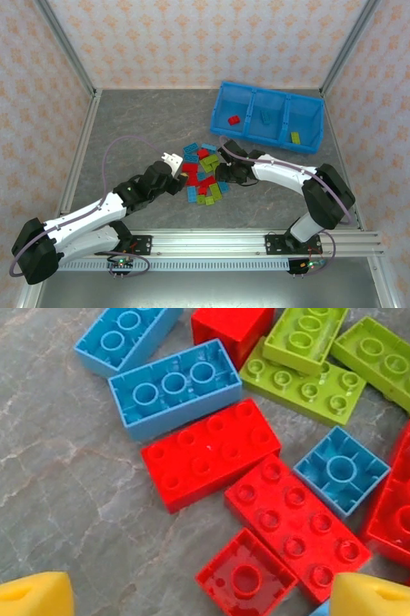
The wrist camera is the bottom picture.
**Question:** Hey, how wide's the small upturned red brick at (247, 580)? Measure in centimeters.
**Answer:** 3.3 centimeters

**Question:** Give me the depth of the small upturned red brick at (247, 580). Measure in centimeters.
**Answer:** 19.0 centimeters

